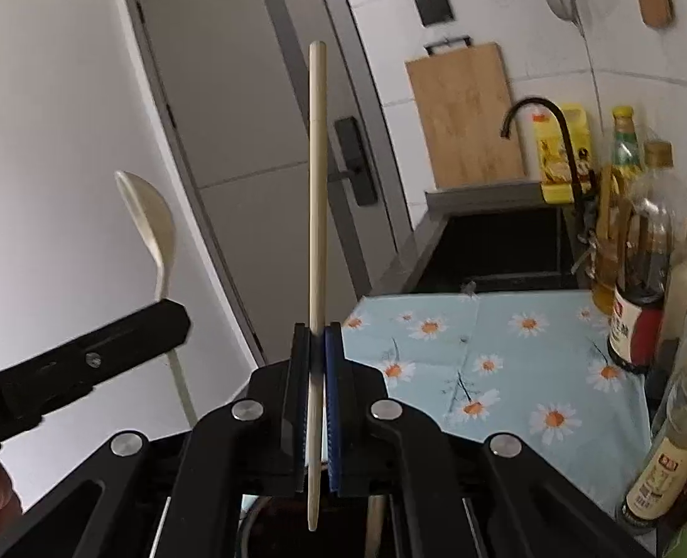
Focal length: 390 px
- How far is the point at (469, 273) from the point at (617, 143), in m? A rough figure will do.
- The distance is about 0.67 metres.
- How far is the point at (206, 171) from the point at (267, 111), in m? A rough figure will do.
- The distance is about 0.40 metres.
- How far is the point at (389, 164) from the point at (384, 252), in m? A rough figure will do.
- The distance is about 0.30 metres.
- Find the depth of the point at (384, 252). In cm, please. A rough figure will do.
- Maybe 127 centimetres.
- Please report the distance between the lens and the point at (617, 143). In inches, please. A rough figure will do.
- The point at (617, 143) sits about 15 inches away.
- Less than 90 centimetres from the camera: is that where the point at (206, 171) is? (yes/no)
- no
